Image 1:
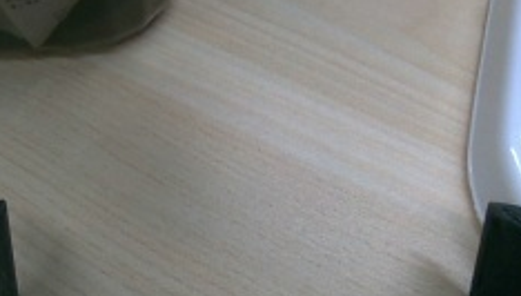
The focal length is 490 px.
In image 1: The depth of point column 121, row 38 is 126 mm.
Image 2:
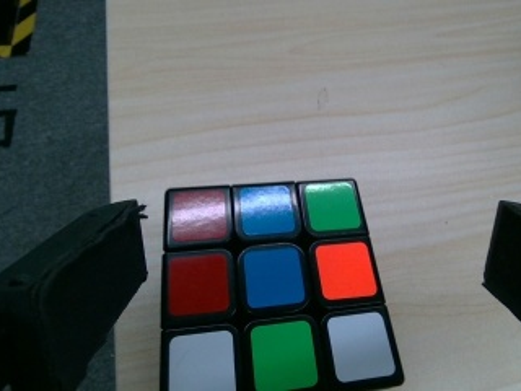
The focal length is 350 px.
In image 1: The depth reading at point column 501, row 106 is 119 mm.
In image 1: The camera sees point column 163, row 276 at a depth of 96 mm.
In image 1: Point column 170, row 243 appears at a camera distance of 100 mm.
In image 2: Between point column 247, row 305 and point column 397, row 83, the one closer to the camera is point column 247, row 305.
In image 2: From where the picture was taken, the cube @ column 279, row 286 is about 90 mm away.
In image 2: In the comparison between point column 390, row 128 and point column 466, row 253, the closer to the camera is point column 466, row 253.
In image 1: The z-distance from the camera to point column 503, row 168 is 112 mm.
